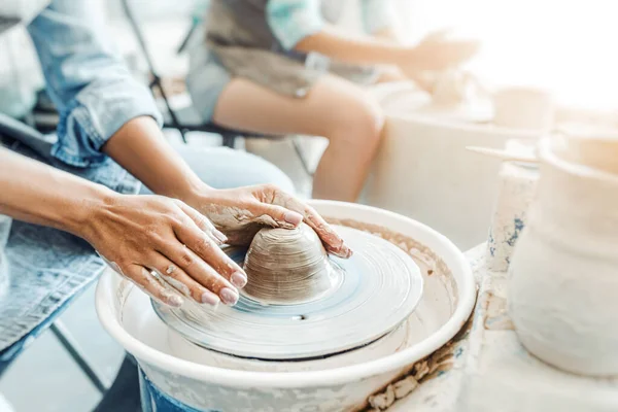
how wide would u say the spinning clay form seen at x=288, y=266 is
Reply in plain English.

Width-wise, the spinning clay form seen at x=288, y=266 comes in at 103 millimeters.

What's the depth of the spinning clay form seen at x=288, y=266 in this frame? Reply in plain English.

As far as I can tell, the spinning clay form seen at x=288, y=266 is 925 millimeters from the camera.

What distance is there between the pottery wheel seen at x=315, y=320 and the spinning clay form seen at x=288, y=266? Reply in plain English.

The real-world distance between the pottery wheel seen at x=315, y=320 and the spinning clay form seen at x=288, y=266 is approximately 67 millimeters.

